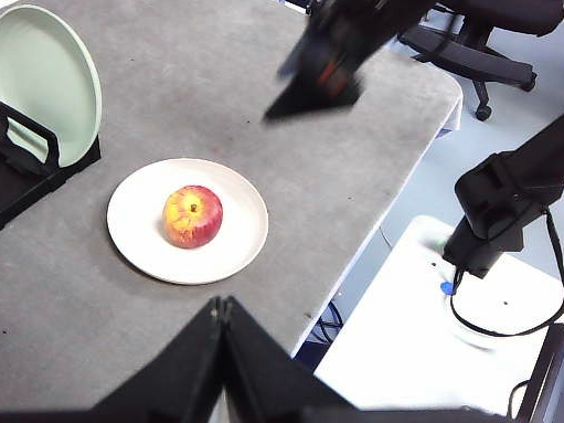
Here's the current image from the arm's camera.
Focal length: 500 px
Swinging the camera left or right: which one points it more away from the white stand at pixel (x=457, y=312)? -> left
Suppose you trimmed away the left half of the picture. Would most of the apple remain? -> no
